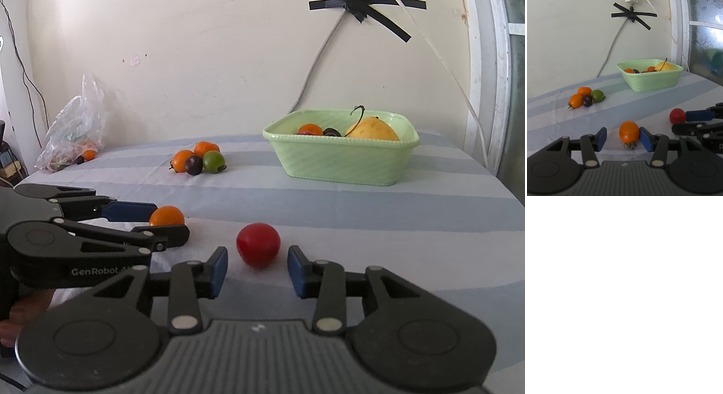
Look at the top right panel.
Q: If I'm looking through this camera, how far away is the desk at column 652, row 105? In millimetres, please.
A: The desk at column 652, row 105 lies at roughly 226 millimetres from the camera.
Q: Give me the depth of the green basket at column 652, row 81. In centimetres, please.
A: From the lens, the green basket at column 652, row 81 is about 26.1 centimetres away.
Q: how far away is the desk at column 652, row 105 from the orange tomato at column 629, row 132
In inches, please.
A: The orange tomato at column 629, row 132 and the desk at column 652, row 105 sit about 4.3 inches from each other.
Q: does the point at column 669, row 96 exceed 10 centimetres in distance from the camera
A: Yes
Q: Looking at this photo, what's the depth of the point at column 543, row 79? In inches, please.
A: From the viewpoint of this photo, the point at column 543, row 79 is 13.7 inches away.
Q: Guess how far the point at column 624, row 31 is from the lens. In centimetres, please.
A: The z-distance from the camera to the point at column 624, row 31 is 40.8 centimetres.
